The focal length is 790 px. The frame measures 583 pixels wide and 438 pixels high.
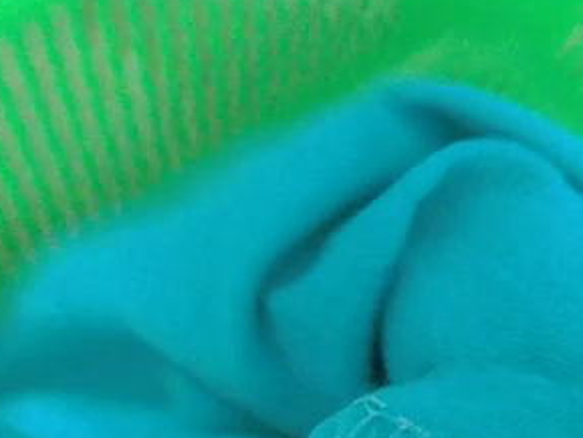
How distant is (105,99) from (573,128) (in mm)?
141

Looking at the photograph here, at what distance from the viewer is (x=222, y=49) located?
0.237 metres

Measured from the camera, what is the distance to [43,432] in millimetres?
233

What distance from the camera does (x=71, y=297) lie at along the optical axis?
0.775ft

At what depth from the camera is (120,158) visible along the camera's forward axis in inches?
9.87

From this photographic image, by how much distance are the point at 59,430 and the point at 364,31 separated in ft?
0.487

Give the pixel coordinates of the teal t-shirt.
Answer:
[483,293]

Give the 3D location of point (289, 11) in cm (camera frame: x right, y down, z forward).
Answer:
(0.0, -6.1, 23.6)

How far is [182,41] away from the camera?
22.8cm

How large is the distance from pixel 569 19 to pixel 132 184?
14.3 centimetres

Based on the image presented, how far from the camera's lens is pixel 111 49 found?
0.714ft

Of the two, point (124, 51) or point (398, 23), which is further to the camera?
point (398, 23)

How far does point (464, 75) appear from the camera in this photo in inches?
10.23

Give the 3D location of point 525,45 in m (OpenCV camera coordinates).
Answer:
(0.073, -0.054, 0.240)

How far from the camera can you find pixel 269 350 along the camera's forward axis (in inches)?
7.82
